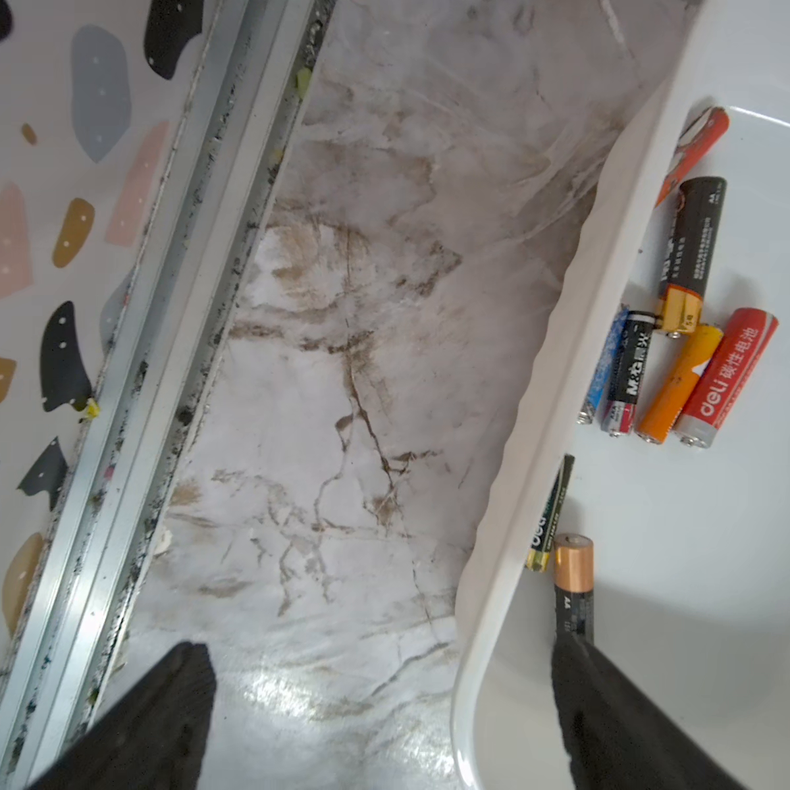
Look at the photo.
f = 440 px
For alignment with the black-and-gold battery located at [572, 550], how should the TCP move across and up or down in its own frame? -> To center the black-and-gold battery located at [572, 550] on the tool axis, the gripper moves 0.071 meters right and 0.031 meters down.
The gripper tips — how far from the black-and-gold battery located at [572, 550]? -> Looks like 0.101 meters.
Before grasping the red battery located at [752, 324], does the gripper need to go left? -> No.
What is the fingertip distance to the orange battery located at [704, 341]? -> Distance is 0.155 meters.
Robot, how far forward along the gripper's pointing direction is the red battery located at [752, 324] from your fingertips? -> 0.093 meters from the fingertips.
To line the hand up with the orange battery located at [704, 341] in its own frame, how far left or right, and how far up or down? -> In the gripper's own frame, pointing the fingers straight at the orange battery located at [704, 341] calls for a shift of 0.118 meters right and 0.036 meters up.
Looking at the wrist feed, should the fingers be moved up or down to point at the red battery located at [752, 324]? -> Head up to aim at the red battery located at [752, 324].
